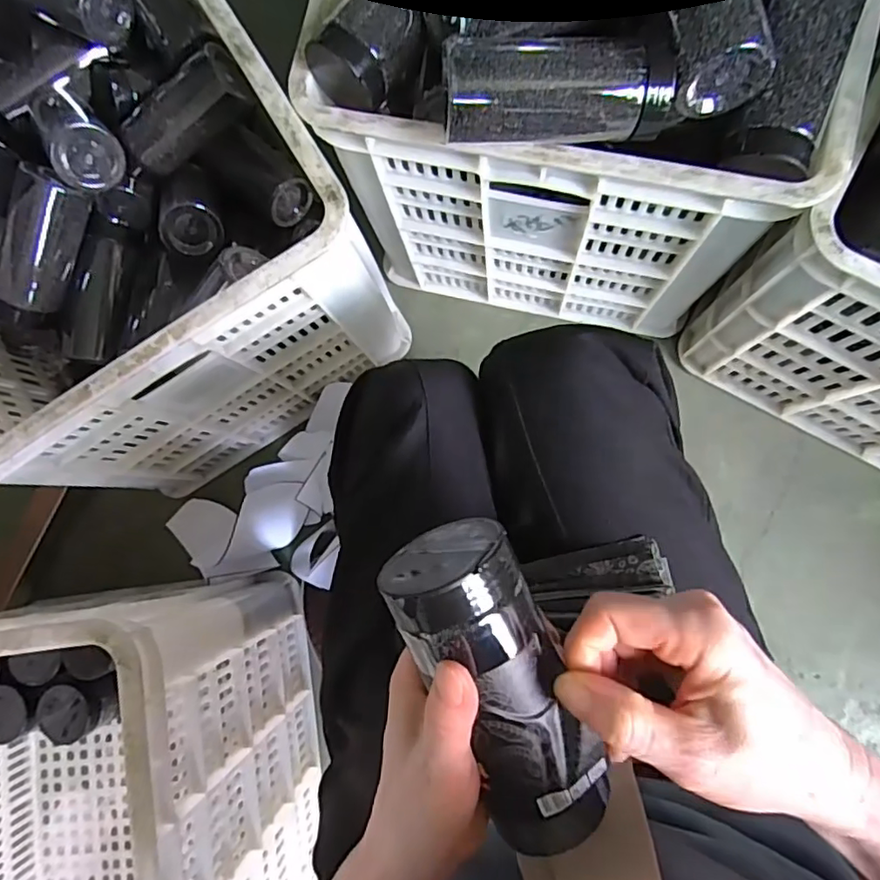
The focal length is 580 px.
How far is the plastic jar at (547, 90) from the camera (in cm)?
41.3
